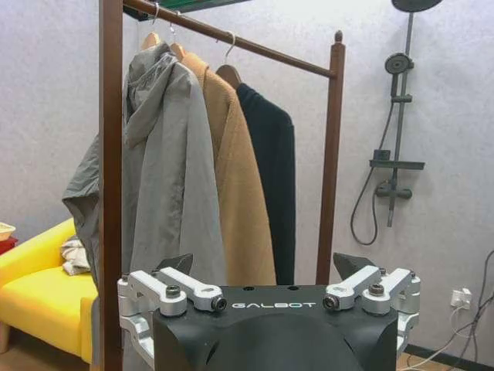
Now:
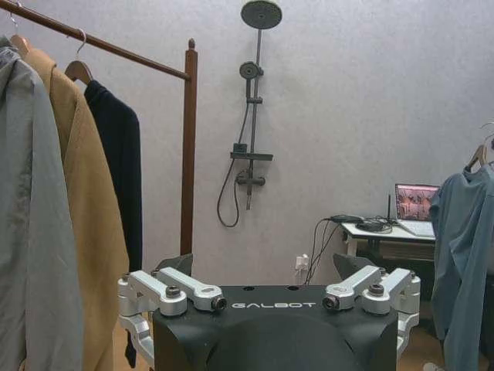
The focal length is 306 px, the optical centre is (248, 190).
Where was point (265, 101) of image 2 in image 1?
[415, 99]
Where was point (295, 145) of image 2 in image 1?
[455, 151]
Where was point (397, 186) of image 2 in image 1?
out of view
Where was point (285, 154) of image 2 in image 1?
[441, 161]
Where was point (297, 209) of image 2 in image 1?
[456, 231]
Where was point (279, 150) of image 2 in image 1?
[433, 157]
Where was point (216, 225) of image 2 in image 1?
[349, 241]
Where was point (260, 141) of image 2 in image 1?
[407, 147]
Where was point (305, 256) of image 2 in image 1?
[466, 291]
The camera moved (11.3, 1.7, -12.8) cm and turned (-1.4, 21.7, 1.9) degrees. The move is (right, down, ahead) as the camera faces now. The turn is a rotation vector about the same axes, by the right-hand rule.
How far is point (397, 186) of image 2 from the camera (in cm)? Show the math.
In image 1: out of view, so can't triangulate
Depth by eye ~ 186.2 cm
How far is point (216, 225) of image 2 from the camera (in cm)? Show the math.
In image 1: (349, 241)
Lens distortion: small
Corrected for the turn = (349, 241) rotated by (1.4, -21.7, -1.9) degrees = (231, 230)
Shift in x = 231 - 216 = 15 px
Pixels from centre = 231 - 248 = -17 px
Depth = (focal length * move right - pixels from centre * move ahead) / shift = (306 * 11.3 - (-17) * (-12.8)) / 15 = (3457.8 - 217.6) / 15 = 3240.2 / 15 = 216.0 cm
